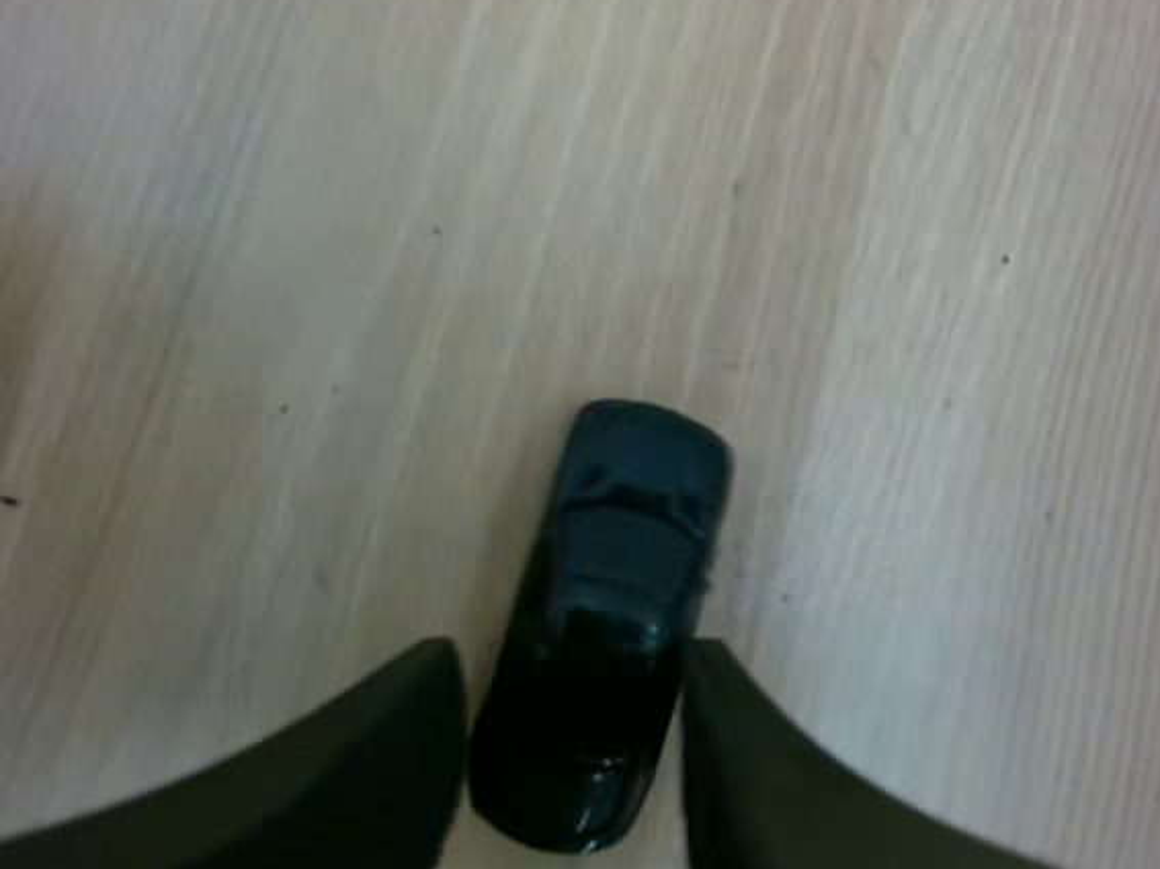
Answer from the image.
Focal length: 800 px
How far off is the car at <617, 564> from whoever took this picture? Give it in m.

approx. 0.115 meters

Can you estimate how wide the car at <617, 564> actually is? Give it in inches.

approx. 1.0 inches

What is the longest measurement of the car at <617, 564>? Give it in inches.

approx. 2.7 inches

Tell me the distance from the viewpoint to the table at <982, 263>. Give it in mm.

approx. 147 millimeters

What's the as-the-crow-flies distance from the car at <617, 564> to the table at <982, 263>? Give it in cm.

approx. 9.0 centimeters

